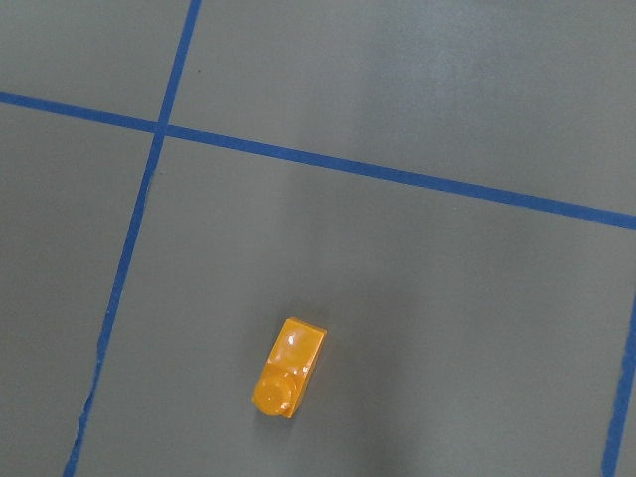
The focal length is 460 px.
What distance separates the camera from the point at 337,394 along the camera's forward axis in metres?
0.358

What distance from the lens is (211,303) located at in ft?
1.245

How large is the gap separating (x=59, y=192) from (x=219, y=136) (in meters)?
0.154

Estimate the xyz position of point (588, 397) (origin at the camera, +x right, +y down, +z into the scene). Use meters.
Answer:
(0.195, 0.117, 0.332)

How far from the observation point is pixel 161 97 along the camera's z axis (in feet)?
1.325

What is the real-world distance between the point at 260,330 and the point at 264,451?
9.4 centimetres

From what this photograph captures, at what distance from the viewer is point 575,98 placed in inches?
13.91

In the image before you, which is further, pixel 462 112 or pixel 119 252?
pixel 119 252

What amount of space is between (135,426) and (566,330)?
1.141ft

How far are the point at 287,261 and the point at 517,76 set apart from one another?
0.767 feet

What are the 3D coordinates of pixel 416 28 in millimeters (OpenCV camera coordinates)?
(80, -171, 377)

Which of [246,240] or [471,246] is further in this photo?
[246,240]

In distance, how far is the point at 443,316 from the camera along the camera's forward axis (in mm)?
352

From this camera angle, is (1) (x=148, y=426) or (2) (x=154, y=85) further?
(2) (x=154, y=85)

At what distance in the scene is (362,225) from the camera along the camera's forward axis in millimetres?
368

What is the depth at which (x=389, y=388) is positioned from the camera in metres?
0.353

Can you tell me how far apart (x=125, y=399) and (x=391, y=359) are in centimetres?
22.2

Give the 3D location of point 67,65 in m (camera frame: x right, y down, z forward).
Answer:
(-0.232, -0.158, 0.421)

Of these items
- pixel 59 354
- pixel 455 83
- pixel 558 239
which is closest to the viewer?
pixel 558 239

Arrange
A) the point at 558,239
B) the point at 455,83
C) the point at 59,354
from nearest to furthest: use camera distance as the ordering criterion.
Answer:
the point at 558,239
the point at 455,83
the point at 59,354

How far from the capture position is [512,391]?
340 millimetres

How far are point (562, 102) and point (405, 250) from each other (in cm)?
16.6

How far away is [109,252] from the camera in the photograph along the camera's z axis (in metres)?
0.397
